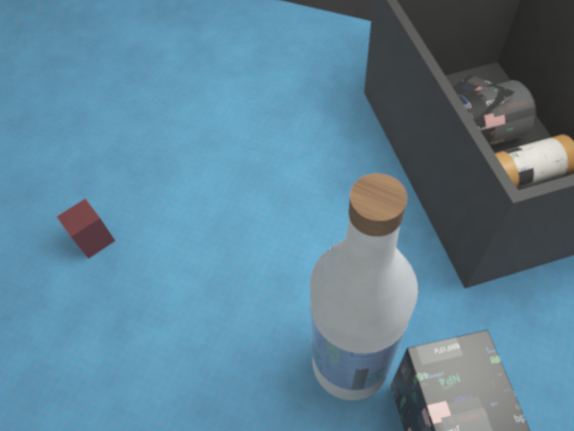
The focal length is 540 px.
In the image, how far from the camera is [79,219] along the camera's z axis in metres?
0.59

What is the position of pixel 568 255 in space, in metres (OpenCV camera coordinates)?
(0.305, 0.044, 0.587)

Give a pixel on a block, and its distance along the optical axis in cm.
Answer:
(85,228), 58.2 cm

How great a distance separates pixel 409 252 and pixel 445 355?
192mm

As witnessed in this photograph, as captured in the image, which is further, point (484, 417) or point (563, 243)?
point (563, 243)

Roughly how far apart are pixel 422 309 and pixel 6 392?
432 millimetres

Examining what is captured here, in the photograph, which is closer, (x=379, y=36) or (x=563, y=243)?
(x=563, y=243)

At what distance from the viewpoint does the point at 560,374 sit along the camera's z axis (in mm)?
526

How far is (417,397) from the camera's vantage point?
42.9 centimetres

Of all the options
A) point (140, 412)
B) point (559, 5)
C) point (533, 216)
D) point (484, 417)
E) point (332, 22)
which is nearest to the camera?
point (484, 417)

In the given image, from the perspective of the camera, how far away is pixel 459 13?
64.8 cm

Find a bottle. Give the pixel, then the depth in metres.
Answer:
[362, 293], 0.342 metres

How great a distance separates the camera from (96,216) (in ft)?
1.92

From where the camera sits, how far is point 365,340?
14.58 inches

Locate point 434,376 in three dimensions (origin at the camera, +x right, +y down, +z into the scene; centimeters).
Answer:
(11.3, 12.3, 41.5)

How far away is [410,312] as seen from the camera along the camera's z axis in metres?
0.37

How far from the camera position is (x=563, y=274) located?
580 millimetres

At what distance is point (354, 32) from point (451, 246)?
377mm

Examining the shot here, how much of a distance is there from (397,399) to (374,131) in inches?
13.32
